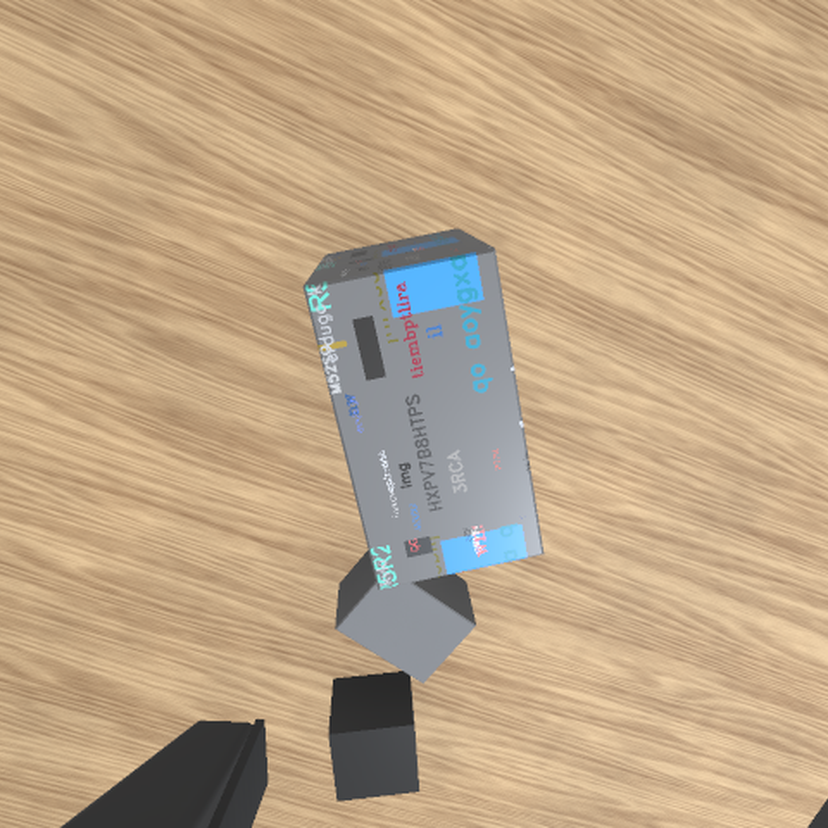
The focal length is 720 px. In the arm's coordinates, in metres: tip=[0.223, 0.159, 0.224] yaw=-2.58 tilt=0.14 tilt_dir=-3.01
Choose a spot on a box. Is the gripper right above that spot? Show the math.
Box: at (426, 404)
Going straight down, the gripper lands at: (444, 415)
Offset right in the picture ~ -0.005 m
Offset up in the picture ~ 0.003 m
Picture right, in the arm's axes = (cos(yaw), sin(yaw)) = (cos(-2.58), sin(-2.58)) = (-0.846, -0.533)
Picture up, in the arm's axes = (-sin(yaw), cos(yaw)) = (0.533, -0.846)
Move = offset right * picture right + offset up * picture up = -0.005 * (-0.846, -0.533) + 0.003 * (0.533, -0.846) = (0.006, 0.000) m
Target = tip + move = (0.223, 0.159) + (0.006, 0.000) = (0.229, 0.159) m
Length of the move = sqrt(0.006**2 + 0.000**2) = 0.006 m
Lined up (within 0.02 m)? 0.006 < 0.02, so yes
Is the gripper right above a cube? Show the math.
Cube: at (373, 735)
Going straight down, the gripper lands at: (444, 415)
Offset right in the picture ~ -0.025 m
Offset up in the picture ~ -0.162 m
Picture right, in the arm's axes = (cos(yaw), sin(yaw)) = (cos(-2.58), sin(-2.58)) = (-0.846, -0.533)
Picture up, in the arm's axes = (-sin(yaw), cos(yaw)) = (0.533, -0.846)
Move = offset right * picture right + offset up * picture up = -0.025 * (-0.846, -0.533) + (-0.162) * (0.533, -0.846) = (-0.065, 0.150) m
Target = tip + move = (0.223, 0.159) + (-0.065, 0.150) = (0.158, 0.309) m
Length of the move = sqrt((-0.065)**2 + 0.150**2) = 0.163 m
Lined up (within 0.02 m)? 0.163 >= 0.02, so no
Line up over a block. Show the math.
Block: at (406, 618)
Going straight down, the gripper lands at: (444, 415)
Offset right in the picture ~ -0.009 m
Offset up in the picture ~ -0.105 m
Picture right, in the arm's axes = (cos(yaw), sin(yaw)) = (cos(-2.58), sin(-2.58)) = (-0.846, -0.533)
Picture up, in the arm's axes = (-sin(yaw), cos(yaw)) = (0.533, -0.846)
Move = offset right * picture right + offset up * picture up = -0.009 * (-0.846, -0.533) + (-0.105) * (0.533, -0.846) = (-0.048, 0.094) m
Target = tip + move = (0.223, 0.159) + (-0.048, 0.094) = (0.175, 0.253) m
Length of the move = sqrt((-0.048)**2 + 0.094**2) = 0.106 m
Lined up before moving (within 0.02 m)? 0.106 >= 0.02, so no
